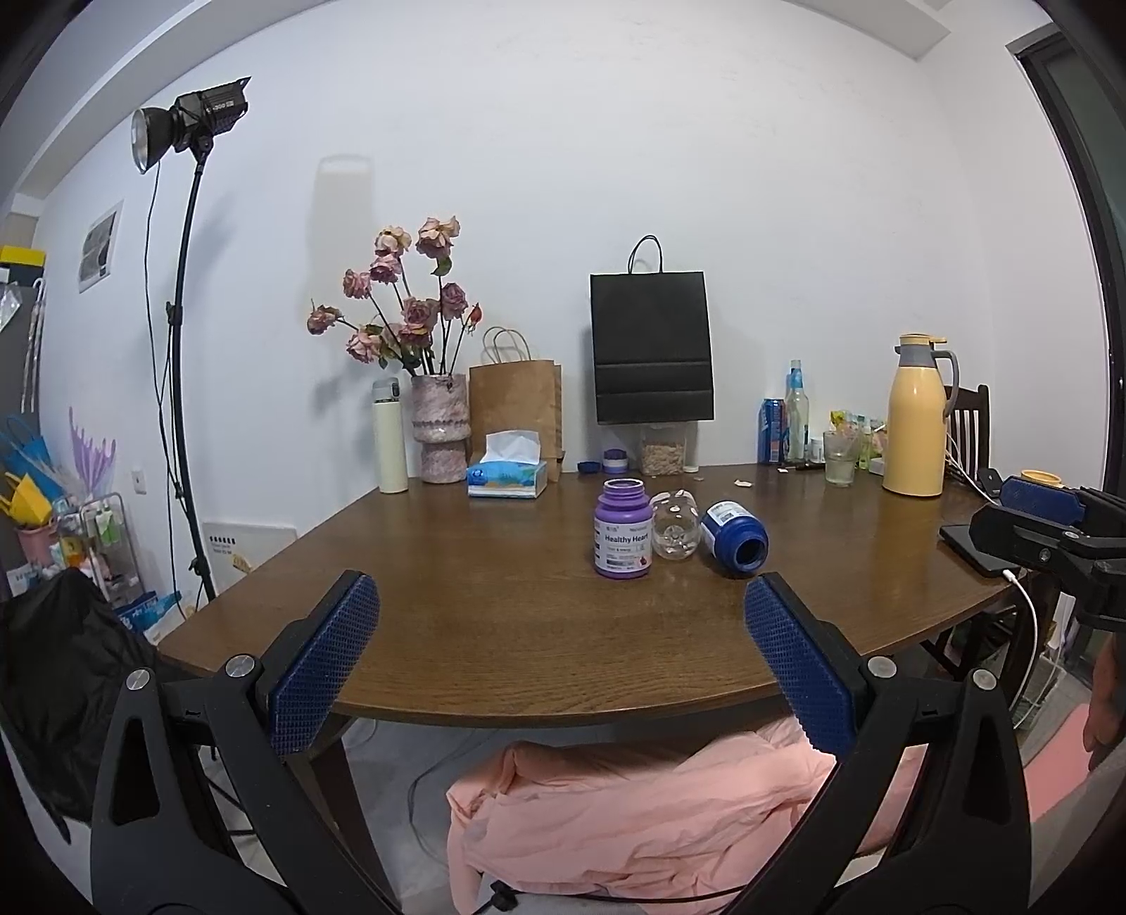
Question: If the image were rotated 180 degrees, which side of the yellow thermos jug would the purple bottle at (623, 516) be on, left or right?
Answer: Right

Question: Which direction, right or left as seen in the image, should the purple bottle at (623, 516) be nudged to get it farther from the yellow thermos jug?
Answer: Left

